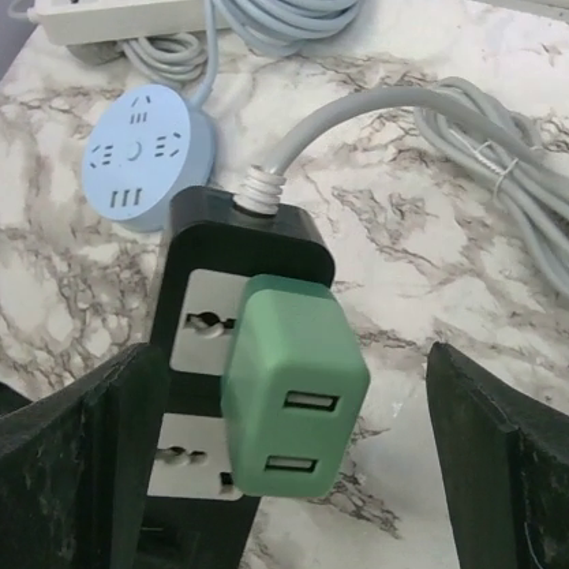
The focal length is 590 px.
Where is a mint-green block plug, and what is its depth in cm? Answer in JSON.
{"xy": [296, 377], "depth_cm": 13.7}
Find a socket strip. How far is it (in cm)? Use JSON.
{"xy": [116, 2], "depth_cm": 45.2}
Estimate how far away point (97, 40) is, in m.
0.47
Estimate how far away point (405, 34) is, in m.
0.42
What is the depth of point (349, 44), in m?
0.44
